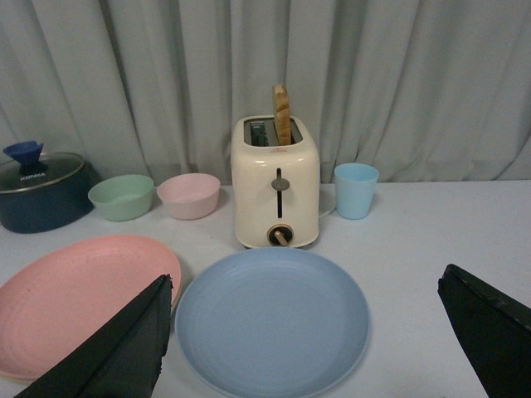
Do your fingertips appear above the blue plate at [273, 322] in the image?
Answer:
Yes.
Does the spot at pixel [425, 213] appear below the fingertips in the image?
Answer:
No.
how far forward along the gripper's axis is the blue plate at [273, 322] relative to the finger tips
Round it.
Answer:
20 cm or so.
